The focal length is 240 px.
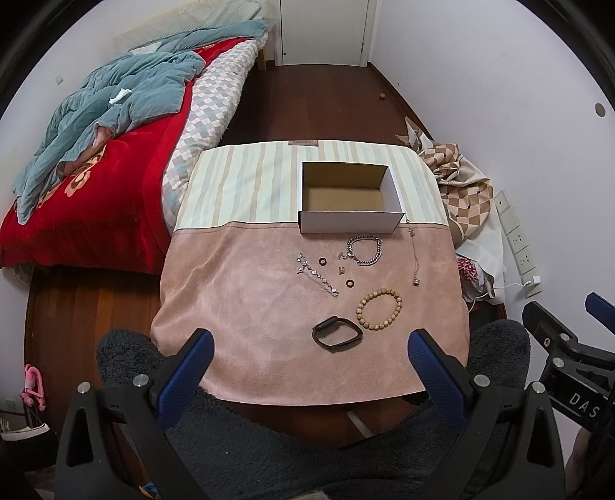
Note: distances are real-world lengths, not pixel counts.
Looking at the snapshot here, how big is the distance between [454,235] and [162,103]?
1105 millimetres

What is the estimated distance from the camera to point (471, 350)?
0.359 metres

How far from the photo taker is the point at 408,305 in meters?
0.381

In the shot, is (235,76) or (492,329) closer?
(492,329)

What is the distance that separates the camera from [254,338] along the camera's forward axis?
13.91 inches

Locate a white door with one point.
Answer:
(323,30)

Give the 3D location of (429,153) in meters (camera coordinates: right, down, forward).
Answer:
(0.492, -0.441, 0.804)

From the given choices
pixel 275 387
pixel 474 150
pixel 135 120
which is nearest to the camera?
pixel 275 387

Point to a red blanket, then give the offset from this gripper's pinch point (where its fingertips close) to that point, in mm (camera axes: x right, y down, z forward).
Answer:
(115, 200), offset (-483, -185, 291)

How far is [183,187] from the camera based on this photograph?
1.569 feet

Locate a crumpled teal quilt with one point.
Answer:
(115, 103)

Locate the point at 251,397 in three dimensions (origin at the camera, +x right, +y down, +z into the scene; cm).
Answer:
(-8.9, 20.9, 31.2)

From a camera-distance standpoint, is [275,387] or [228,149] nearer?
[275,387]

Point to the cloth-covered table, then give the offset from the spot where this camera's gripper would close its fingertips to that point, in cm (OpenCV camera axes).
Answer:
(238, 292), offset (-11.9, 1.7, 25.4)

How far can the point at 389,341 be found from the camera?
355 millimetres

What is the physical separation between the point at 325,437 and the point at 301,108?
1783 millimetres

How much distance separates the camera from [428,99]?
3.522 ft

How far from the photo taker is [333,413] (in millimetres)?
664

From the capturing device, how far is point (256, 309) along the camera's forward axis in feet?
1.225

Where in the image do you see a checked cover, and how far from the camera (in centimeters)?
[215,96], 64.3 centimeters

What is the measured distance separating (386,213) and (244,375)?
351 millimetres

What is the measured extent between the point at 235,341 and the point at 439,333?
34.9 centimetres
